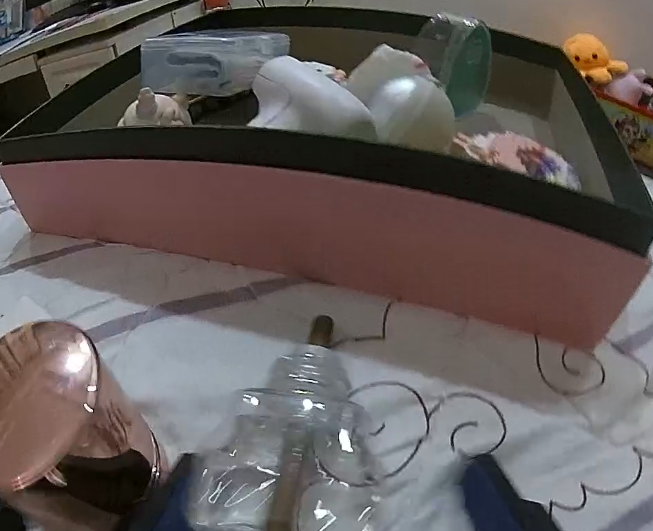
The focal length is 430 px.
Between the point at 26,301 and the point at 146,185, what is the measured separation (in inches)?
2.99

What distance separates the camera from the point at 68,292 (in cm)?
15.4

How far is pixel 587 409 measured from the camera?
0.111m

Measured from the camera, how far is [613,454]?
99mm

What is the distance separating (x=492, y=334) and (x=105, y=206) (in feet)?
0.518

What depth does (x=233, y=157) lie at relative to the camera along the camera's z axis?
0.129 metres

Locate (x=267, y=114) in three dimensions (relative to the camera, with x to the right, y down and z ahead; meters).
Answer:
(-0.023, -0.061, 0.162)

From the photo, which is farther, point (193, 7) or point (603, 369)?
point (193, 7)

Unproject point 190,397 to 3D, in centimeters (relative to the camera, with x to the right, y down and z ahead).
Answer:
(-4.1, 3.9, 11.9)

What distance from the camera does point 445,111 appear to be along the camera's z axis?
17.5 cm

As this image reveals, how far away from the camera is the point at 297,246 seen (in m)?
0.145

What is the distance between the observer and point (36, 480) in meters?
0.058

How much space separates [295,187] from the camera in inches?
5.05

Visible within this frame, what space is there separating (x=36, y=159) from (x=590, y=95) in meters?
0.263

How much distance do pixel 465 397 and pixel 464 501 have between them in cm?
3.2

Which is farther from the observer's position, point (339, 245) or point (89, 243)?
point (89, 243)

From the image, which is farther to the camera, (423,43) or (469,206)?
(423,43)
